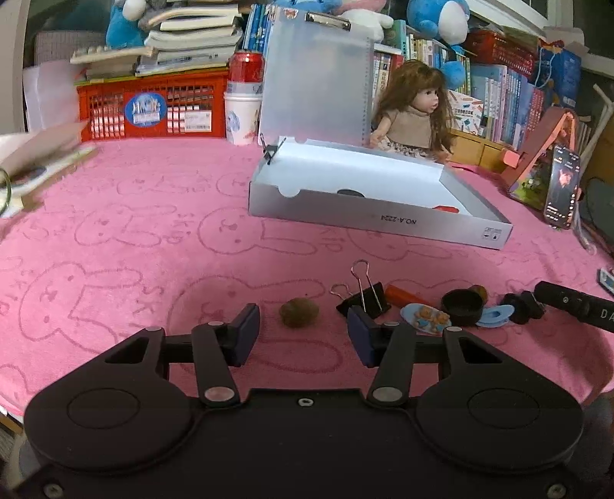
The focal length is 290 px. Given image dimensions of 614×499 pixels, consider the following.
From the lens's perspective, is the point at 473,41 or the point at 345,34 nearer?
the point at 345,34

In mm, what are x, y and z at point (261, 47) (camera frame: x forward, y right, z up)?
(480, -88, 394)

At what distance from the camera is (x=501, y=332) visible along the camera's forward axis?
7.09 inches

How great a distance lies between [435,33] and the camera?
51.8cm

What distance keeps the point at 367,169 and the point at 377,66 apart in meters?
0.285

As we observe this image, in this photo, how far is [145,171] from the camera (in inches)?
13.93

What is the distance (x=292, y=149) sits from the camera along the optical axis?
45.9 centimetres

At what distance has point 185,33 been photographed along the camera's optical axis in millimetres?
426

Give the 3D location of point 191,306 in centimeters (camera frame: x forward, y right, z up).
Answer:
(17.2, -7.4, -4.2)

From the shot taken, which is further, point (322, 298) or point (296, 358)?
point (322, 298)

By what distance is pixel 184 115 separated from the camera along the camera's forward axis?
524mm

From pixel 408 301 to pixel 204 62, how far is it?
543 millimetres

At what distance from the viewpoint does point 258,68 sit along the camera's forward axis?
0.445 metres

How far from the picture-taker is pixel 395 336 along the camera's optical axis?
8.9 centimetres

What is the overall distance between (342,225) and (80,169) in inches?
16.60

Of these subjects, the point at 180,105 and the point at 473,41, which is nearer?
the point at 180,105

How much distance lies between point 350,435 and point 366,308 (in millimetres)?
135

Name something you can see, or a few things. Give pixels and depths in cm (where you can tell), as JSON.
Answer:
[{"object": "brown walnut", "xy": [298, 313], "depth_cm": 16.6}, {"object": "white shallow box", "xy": [384, 221], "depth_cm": 27.6}, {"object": "red basket", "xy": [154, 108], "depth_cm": 50.7}, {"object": "clear clipboard", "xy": [317, 81]}, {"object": "doll", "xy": [413, 115], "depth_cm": 51.8}, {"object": "cup", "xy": [244, 104], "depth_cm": 47.5}]
